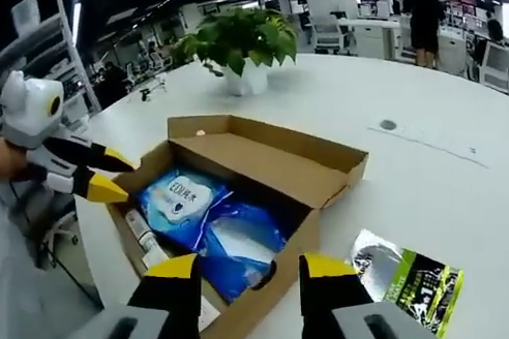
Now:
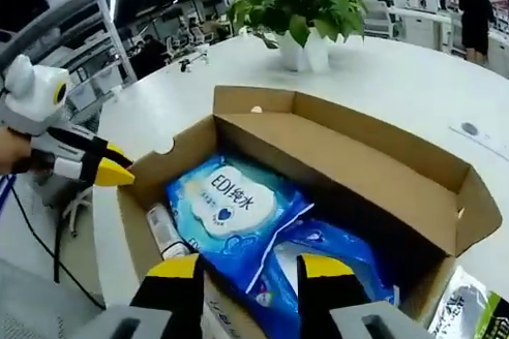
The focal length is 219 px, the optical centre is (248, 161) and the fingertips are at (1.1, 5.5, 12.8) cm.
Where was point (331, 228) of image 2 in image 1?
[246, 206]
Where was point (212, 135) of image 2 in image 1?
[169, 155]
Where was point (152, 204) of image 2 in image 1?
[128, 208]
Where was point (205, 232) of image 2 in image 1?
[166, 220]
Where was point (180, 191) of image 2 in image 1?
[148, 197]
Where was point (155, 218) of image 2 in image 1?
[131, 217]
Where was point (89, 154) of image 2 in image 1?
[80, 169]
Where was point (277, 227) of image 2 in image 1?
[208, 207]
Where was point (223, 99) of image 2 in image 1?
[175, 128]
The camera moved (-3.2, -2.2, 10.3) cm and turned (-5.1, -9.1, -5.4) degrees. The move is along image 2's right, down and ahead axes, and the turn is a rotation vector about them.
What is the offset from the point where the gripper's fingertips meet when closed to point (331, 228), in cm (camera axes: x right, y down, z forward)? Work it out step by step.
Match in image 1: (246, 206)
Lens distortion: too large to triangulate
Depth by eye ≈ 15.5 cm
Right of the camera ≈ 6.4 cm
Down from the camera ≈ 5.2 cm
Offset = (right, down, depth) − fingertips = (6.4, 5.2, 15.5) − (1.1, 5.5, 12.8) = (5.3, -0.3, 2.7) cm
Between the fingers? no
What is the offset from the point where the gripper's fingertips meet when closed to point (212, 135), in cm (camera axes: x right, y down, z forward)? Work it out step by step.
Match in image 1: (169, 155)
Lens distortion: small
Without the rotation = (169, 155) rotated by (5.1, 9.1, 5.4) degrees = (208, 130)
Shift in y = 130 − 135 = -5 px, too small to triangulate
Depth by eye ≈ 28.9 cm
Right of the camera ≈ -4.9 cm
Down from the camera ≈ -3.4 cm
Offset = (right, down, depth) − fingertips = (-4.9, -3.4, 28.9) − (1.1, 5.5, 12.8) = (-6.0, -8.9, 16.1) cm
Between the fingers? no
